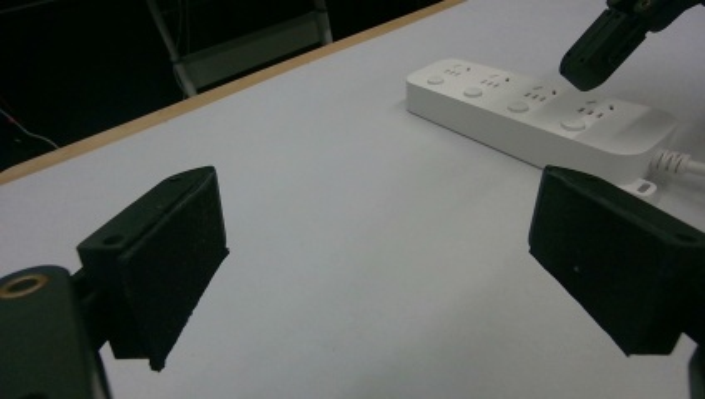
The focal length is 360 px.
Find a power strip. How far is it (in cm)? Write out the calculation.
Pixel: (542, 120)
Edges: (408, 82), (652, 154)
Span in pixels = √((652 - 408)² + (154 - 82)²) = 254 px
Actual span ≈ 19.3 cm
Distance from the camera = focal length × actual span / span in pixels = 360 × 19.3 / 254 = 27.4 cm
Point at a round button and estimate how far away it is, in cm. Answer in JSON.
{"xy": [517, 107], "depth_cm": 27.0}
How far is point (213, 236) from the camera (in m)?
0.09
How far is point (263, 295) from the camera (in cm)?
21.3
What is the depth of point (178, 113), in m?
0.45
